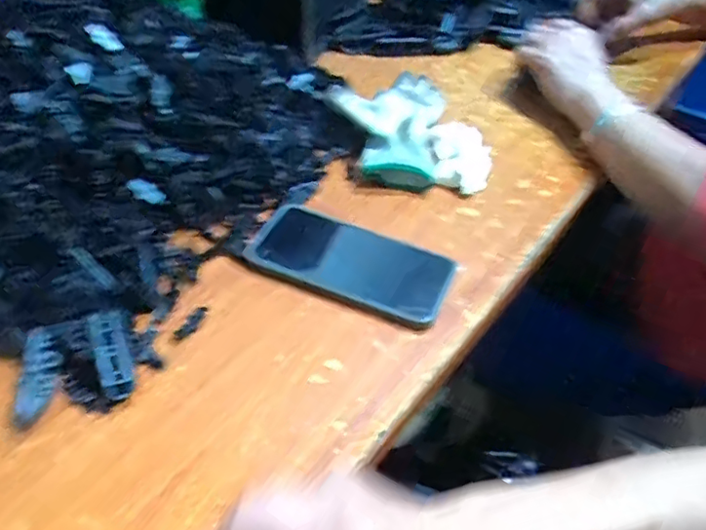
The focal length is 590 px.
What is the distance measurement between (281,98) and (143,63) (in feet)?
0.50

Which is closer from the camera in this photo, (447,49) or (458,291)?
(458,291)

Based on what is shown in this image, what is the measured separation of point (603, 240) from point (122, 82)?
0.57 meters

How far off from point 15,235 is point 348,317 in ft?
0.82

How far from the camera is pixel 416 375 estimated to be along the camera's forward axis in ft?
1.38

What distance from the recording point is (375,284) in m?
0.47

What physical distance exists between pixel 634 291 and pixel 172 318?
0.60m

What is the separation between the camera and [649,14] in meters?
0.76

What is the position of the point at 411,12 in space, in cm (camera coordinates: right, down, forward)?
(8.1, -34.6, 80.2)

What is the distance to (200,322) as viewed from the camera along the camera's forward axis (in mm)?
442

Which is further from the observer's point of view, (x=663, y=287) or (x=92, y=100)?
(x=663, y=287)

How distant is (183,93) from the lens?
538mm

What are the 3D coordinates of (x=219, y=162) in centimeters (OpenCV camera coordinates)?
(-12.2, -9.4, 53.8)

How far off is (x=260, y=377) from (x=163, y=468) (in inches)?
3.37

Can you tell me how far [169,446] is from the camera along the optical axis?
375 mm

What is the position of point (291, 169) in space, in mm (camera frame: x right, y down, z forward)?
(-61, -94, 575)

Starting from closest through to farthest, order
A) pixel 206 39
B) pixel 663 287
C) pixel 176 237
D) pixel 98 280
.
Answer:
pixel 98 280 < pixel 176 237 < pixel 206 39 < pixel 663 287

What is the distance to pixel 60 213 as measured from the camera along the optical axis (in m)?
0.45

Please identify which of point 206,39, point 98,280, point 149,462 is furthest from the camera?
point 206,39

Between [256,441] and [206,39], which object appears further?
[206,39]

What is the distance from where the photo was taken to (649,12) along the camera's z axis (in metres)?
0.76

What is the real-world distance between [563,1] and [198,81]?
0.55 m

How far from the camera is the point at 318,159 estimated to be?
58.9 centimetres
